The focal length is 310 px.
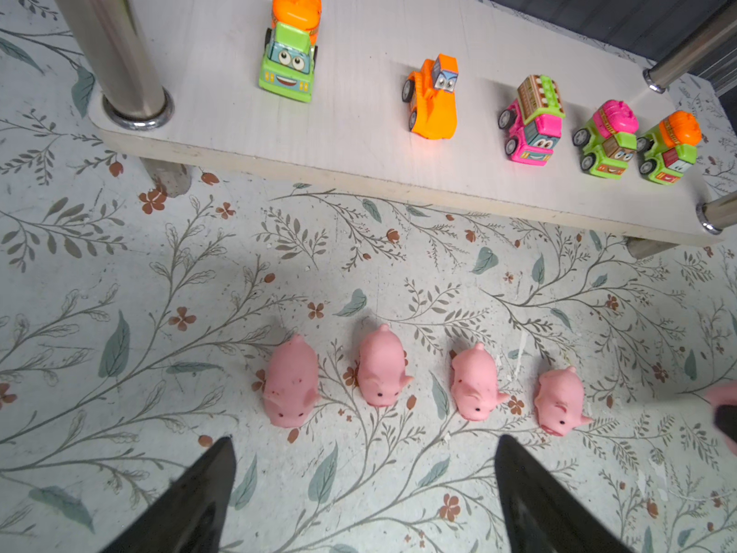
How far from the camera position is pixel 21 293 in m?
0.171

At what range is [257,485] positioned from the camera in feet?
0.588

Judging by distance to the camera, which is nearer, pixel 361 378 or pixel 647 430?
pixel 361 378

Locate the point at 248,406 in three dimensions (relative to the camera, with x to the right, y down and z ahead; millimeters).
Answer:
(-74, 75, 190)

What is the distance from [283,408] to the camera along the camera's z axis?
0.567 feet

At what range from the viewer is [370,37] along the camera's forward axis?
22.6cm

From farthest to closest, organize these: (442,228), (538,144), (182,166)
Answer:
(442,228), (538,144), (182,166)

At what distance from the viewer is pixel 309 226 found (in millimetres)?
238

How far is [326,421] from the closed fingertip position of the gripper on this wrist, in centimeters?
11.6

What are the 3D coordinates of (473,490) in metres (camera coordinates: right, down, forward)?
(0.073, 0.140, 0.218)

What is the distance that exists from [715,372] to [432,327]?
0.333 m

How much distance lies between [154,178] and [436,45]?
0.744 feet

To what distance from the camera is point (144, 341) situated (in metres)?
0.183

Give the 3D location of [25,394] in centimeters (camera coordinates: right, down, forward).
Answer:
(-17.9, 5.8, 15.9)

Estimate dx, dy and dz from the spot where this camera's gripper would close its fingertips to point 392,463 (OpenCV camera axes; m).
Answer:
(0.018, 0.065, 0.112)

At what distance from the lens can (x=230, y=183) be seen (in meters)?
0.228

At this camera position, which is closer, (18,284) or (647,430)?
(18,284)

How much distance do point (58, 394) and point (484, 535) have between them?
0.270 meters

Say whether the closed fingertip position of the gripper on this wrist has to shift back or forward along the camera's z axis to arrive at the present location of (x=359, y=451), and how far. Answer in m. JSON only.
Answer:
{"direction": "forward", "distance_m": 0.108}

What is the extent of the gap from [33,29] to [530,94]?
0.351 m

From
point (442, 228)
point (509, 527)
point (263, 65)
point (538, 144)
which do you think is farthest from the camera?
point (442, 228)

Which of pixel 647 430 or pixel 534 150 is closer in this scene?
pixel 534 150

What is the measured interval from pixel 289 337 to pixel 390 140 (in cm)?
13.9

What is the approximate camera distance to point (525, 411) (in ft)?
0.819

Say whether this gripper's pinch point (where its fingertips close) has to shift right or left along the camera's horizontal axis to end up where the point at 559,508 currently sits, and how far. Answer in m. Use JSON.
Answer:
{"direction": "right", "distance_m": 0.043}

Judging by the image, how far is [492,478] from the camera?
0.224m

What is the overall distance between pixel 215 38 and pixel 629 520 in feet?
1.439
